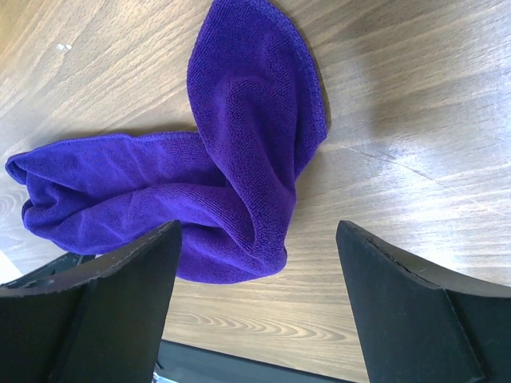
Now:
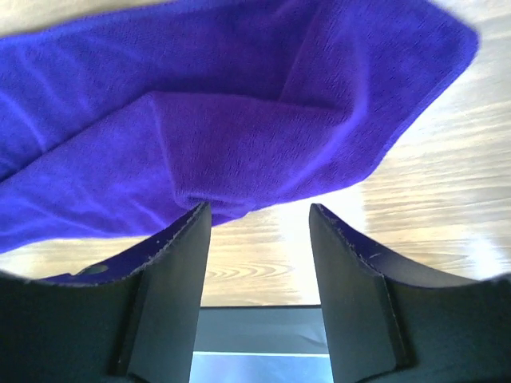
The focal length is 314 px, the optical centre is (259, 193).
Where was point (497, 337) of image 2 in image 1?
on the gripper
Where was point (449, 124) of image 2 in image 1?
[425, 169]
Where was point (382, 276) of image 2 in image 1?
on the gripper
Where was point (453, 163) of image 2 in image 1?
[446, 213]
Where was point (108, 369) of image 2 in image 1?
on the gripper
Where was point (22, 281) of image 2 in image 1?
on the gripper
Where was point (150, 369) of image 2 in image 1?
on the gripper
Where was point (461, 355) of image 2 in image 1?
on the gripper
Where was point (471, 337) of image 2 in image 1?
on the gripper
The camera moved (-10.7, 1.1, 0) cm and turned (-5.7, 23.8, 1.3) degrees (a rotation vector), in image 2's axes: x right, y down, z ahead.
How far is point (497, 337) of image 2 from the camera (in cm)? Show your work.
In image 1: it moves with the camera, so can't triangulate
Depth ≈ 3.8 cm
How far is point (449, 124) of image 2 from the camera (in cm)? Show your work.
In image 1: (425, 169)
Lens distortion: small
Without the rotation = (425, 169) rotated by (5.7, -23.8, -1.3) degrees = (281, 139)
Parallax in x = 281 - 449 = -168 px
Pixels from centre = 281 - 259 = 22 px
Depth = (focal length · move right - pixels from centre · move ahead) / parallax = (314 · (-10.7) - 22 · 0) / (-168) = (-3359.8 - 0) / (-168) = -3359.8 / (-168) = 20.0 cm
